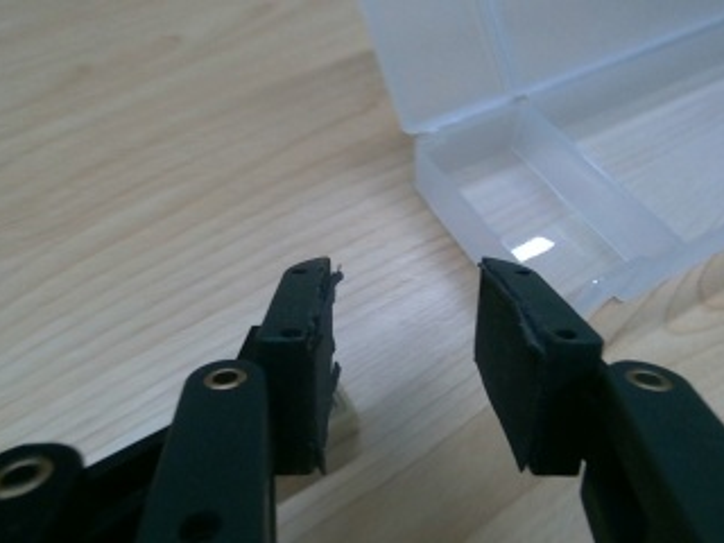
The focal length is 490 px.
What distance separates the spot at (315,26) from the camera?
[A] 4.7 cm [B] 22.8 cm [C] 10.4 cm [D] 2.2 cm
[B]

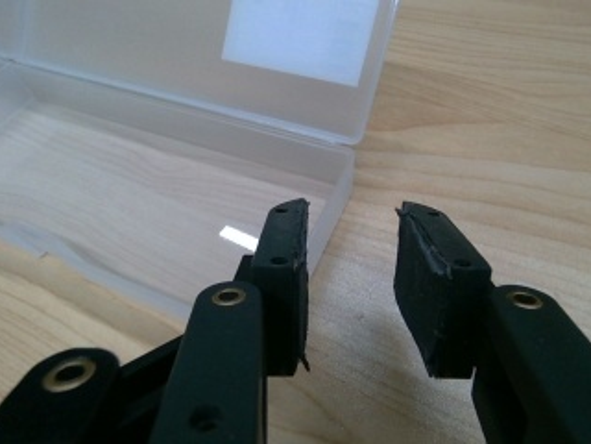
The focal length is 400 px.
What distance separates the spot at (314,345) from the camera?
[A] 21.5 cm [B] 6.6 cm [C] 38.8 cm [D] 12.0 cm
[D]

